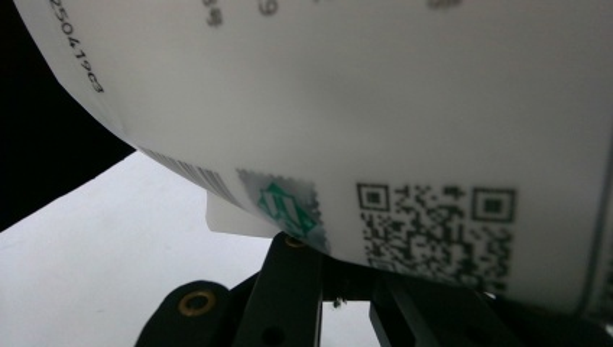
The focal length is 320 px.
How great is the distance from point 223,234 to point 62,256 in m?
0.14

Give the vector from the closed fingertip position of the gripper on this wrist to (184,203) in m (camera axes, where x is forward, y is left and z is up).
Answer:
(0.155, 0.112, -0.019)

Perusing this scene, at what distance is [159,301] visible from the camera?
0.19 metres

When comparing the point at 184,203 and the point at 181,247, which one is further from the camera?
the point at 184,203

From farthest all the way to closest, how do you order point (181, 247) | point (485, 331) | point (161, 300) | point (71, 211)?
1. point (71, 211)
2. point (181, 247)
3. point (161, 300)
4. point (485, 331)

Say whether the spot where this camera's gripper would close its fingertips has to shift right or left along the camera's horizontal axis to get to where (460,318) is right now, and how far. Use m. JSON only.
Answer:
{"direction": "right", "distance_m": 0.018}

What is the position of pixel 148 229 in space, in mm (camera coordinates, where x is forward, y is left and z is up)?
(251, 127, -45)

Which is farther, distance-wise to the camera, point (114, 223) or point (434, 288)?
point (114, 223)

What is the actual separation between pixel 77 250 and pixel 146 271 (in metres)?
0.08

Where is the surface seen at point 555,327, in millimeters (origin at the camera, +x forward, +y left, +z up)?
(55, -44, -27)

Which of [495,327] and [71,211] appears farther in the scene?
[71,211]

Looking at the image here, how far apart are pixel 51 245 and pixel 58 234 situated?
0.01 m

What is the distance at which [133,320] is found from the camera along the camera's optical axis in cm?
18.8

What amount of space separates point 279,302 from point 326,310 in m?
0.12

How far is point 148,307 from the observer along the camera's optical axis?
0.633 feet

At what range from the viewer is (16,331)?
0.662 ft

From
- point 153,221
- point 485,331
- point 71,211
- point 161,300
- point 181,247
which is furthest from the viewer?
point 71,211

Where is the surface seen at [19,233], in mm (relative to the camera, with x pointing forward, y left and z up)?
(290, 266, -56)

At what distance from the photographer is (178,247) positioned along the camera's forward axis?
22.7 cm

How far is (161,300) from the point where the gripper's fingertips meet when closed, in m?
0.15

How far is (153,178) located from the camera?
1.023 ft

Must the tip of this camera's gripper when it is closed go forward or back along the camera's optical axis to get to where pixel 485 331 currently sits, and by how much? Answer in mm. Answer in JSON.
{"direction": "back", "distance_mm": 60}

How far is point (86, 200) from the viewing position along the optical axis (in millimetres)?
310

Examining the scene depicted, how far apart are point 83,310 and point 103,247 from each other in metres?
0.06

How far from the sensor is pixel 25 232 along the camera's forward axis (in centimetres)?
28.9

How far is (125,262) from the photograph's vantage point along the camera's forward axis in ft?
0.75

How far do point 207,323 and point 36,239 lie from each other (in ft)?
1.03
